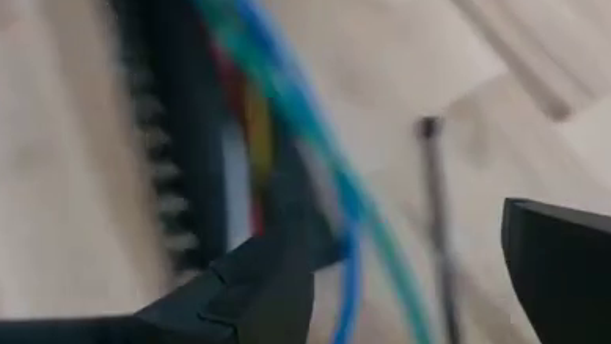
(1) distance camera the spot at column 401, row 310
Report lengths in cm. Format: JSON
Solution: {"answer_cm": 18.4}
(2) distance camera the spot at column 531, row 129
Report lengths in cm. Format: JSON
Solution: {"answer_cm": 19.6}
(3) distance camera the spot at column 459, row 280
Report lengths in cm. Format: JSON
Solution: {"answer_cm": 18.3}
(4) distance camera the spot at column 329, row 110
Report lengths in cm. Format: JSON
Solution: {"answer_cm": 21.4}
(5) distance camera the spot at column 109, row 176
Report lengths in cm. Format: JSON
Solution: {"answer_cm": 22.0}
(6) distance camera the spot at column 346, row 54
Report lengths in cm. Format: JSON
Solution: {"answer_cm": 22.2}
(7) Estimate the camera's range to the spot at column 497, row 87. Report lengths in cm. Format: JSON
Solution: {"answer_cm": 20.5}
